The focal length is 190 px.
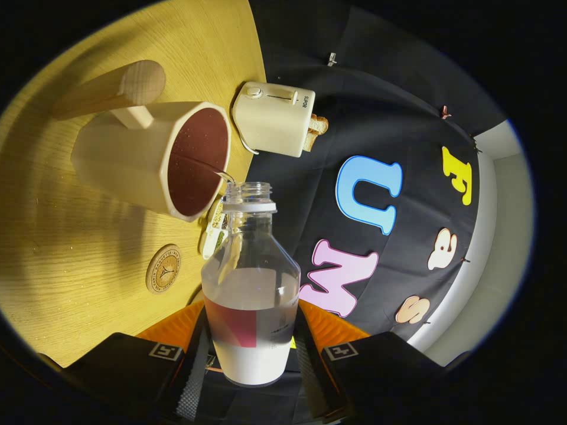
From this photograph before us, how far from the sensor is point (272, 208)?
106 millimetres

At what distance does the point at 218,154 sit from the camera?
133 mm

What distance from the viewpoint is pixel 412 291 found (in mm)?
758

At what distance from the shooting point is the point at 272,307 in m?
0.092

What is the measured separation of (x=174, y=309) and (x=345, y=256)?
64.7 centimetres

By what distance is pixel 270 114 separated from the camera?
341 millimetres

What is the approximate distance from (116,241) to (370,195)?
0.814 meters

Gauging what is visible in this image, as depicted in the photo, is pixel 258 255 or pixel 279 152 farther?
pixel 279 152

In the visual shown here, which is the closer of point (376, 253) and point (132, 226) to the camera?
point (132, 226)

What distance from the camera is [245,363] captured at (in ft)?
0.303

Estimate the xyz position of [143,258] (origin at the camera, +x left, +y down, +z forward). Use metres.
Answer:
(0.170, 0.065, 0.185)

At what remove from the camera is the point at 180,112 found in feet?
0.235

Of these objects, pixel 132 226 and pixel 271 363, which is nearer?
pixel 271 363

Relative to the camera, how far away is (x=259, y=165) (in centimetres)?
74.0

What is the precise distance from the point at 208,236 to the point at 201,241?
0.018 m

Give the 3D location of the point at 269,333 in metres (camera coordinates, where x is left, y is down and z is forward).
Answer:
(0.006, 0.081, 0.092)

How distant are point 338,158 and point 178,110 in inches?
29.84

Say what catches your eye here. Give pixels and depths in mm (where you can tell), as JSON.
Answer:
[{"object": "small round coaster", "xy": [163, 269], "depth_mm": 227}, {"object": "light wooden bench", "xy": [68, 260]}, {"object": "cup", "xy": [156, 156], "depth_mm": 66}, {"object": "clear bottle", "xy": [251, 283]}, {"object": "cream toaster", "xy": [273, 118], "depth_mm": 348}]
